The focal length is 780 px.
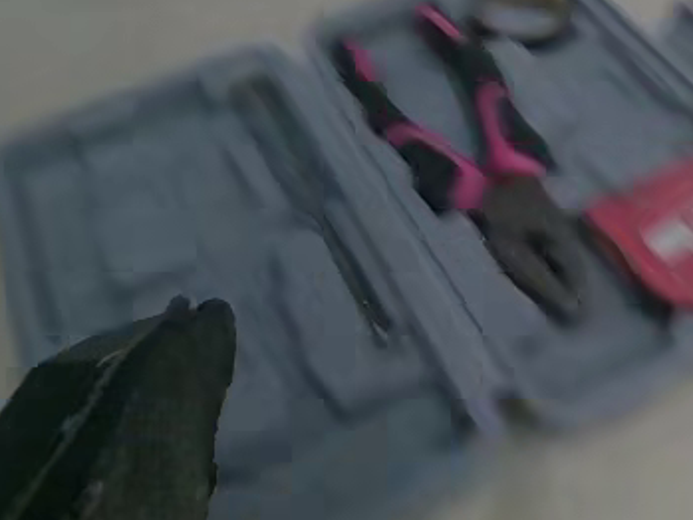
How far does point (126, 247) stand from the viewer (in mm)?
264

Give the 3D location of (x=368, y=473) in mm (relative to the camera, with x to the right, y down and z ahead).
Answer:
(6, 58, 214)

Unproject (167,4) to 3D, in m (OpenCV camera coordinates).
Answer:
(-0.081, -0.117, 0.370)

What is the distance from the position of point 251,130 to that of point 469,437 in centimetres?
14.9

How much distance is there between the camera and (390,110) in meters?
0.285

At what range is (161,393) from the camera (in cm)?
7.9

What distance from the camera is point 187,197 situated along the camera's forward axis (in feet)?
0.938

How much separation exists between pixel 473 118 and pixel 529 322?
0.295 feet

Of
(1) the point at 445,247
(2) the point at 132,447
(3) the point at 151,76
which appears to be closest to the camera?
(2) the point at 132,447

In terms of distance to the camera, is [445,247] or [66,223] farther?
[66,223]

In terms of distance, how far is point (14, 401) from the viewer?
0.230 ft

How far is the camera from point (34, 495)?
0.196 ft

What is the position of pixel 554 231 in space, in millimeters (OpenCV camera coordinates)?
(66, -9, 244)

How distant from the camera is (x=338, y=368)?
9.09 inches

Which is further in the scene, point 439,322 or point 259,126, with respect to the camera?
point 259,126

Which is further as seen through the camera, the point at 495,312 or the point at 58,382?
the point at 495,312

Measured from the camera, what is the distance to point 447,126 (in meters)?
0.288

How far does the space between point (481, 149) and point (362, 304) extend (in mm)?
75

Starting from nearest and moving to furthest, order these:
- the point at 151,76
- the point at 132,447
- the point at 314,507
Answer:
1. the point at 132,447
2. the point at 314,507
3. the point at 151,76

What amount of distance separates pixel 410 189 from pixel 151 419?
7.74 inches

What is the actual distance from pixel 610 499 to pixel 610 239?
0.078 meters

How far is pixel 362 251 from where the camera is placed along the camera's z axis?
25.1 centimetres
